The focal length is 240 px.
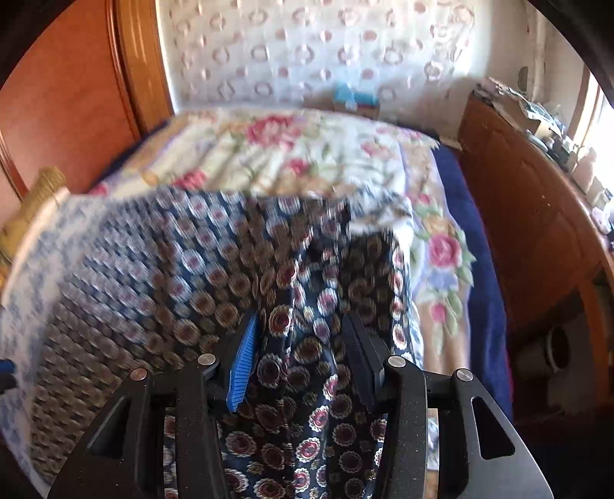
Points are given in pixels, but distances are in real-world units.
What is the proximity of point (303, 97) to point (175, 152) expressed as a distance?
3.982 ft

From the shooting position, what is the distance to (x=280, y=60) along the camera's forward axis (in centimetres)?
131.2

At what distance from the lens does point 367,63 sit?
1229 millimetres

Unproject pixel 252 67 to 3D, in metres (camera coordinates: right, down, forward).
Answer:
(-0.368, -1.449, 1.381)

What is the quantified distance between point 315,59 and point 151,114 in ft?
4.688

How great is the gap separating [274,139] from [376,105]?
971 millimetres

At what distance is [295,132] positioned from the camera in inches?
35.42

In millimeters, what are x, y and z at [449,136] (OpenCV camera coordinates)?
(1225, -972, 1477)

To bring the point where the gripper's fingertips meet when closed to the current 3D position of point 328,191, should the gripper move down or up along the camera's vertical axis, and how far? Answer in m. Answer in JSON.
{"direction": "up", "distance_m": 0.222}

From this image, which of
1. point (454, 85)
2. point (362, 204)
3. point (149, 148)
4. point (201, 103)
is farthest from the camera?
point (201, 103)

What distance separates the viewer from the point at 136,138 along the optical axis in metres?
0.939

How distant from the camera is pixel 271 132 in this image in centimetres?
89.9

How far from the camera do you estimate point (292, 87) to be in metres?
1.496

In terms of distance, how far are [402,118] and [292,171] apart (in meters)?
1.365

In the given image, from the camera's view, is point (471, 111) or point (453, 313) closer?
point (453, 313)

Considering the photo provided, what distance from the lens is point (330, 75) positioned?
1365mm

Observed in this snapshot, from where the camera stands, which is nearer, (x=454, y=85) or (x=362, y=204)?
(x=362, y=204)

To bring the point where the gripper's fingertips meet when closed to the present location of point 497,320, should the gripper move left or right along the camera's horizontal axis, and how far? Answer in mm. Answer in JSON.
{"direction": "right", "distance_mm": 487}

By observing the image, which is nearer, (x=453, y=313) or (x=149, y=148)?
(x=453, y=313)

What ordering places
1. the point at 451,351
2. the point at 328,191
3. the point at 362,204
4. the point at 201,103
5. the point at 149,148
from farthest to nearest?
1. the point at 201,103
2. the point at 149,148
3. the point at 328,191
4. the point at 362,204
5. the point at 451,351

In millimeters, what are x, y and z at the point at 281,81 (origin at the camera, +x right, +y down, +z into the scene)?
(-145, -1336, 1459)

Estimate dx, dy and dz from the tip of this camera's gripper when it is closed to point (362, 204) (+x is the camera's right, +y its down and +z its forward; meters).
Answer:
(0.159, -0.166, 0.455)

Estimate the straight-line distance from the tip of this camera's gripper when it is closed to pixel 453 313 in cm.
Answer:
48.4

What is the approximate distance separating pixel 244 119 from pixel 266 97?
854 mm

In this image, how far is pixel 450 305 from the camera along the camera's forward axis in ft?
1.512

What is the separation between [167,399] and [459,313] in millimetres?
572

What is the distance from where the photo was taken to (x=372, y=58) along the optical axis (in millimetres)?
1189
